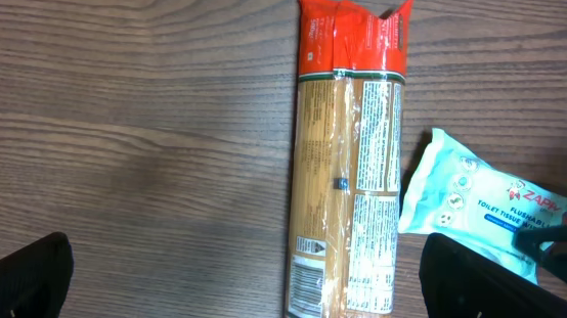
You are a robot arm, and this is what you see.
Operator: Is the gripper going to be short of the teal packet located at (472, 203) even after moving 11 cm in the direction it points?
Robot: Yes.
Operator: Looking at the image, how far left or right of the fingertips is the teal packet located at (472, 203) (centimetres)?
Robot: Maybe 17.6 cm to the right.
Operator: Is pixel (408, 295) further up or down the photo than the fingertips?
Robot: In the photo, pixel (408, 295) appears further down.
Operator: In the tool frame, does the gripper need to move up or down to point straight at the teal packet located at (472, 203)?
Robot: You'd move down.
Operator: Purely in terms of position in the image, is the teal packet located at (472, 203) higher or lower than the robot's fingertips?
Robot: The teal packet located at (472, 203) is higher in the image.
